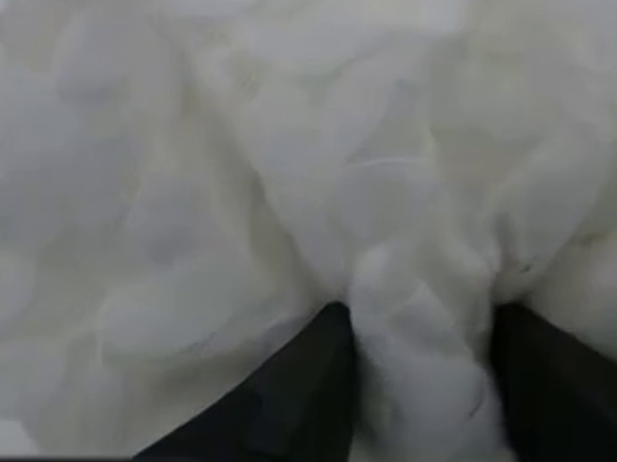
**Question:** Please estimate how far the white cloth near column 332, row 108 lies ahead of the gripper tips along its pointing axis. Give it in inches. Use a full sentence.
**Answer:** Depth-wise, along the approach, the white cloth near column 332, row 108 lies in front of the fingers by 0.7 inches.

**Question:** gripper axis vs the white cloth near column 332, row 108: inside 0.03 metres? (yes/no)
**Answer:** No.

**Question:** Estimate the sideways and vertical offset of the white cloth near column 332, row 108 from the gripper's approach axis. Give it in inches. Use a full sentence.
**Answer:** Aligning the claw with the white cloth near column 332, row 108 in the end effector's frame takes 0.7 inches left and 1.4 inches up.

